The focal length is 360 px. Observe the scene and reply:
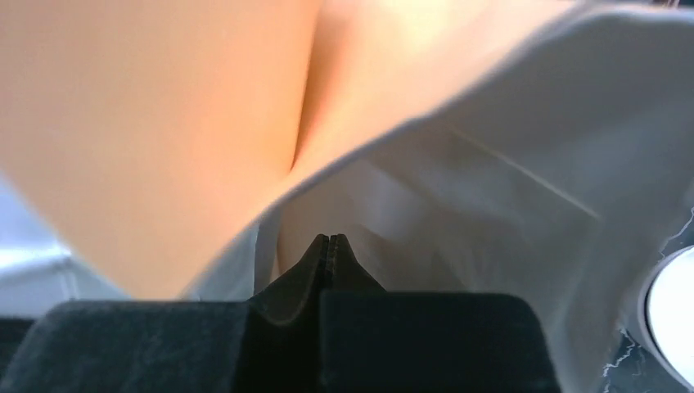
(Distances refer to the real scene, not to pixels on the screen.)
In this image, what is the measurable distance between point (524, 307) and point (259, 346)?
2.8cm

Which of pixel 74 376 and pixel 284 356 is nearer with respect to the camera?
pixel 74 376

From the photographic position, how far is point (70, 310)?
1.26 inches

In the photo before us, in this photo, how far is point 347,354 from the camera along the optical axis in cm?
3.0

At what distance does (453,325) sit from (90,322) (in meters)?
0.03

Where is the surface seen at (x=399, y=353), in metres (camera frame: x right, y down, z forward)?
(0.005, 0.014, 0.032)

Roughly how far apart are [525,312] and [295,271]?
75 millimetres

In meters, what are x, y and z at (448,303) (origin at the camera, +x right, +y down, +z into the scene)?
(0.010, 0.010, 0.033)

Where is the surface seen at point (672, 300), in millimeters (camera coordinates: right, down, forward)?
(173, 54, 187)

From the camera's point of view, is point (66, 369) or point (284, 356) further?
point (284, 356)

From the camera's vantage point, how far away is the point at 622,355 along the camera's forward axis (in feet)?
0.95

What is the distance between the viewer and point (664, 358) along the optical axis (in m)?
0.19

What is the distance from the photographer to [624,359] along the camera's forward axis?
28.7 centimetres

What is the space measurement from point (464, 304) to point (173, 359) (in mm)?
27

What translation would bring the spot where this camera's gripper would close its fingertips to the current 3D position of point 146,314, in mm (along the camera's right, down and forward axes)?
(-10, -7, -117)

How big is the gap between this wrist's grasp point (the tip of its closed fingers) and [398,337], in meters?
0.12

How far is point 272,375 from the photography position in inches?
1.85

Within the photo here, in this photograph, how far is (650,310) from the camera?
190mm

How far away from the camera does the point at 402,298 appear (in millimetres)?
34

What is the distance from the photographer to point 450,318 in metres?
0.03
